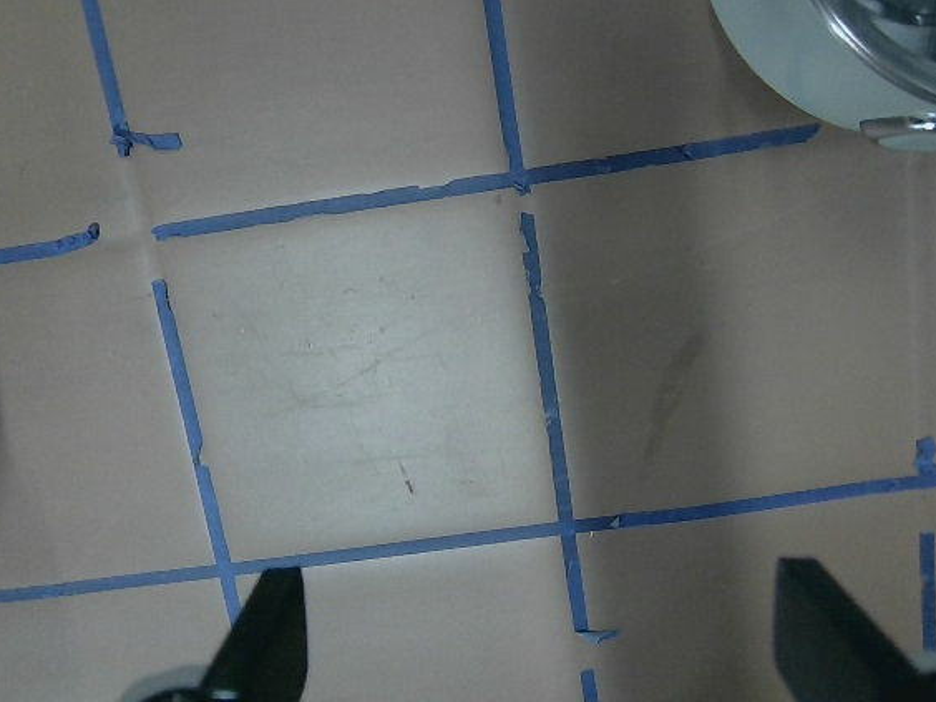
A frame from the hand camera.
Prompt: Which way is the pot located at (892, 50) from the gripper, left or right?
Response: Right.

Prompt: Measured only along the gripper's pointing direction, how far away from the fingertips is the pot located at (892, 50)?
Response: 0.187 m.

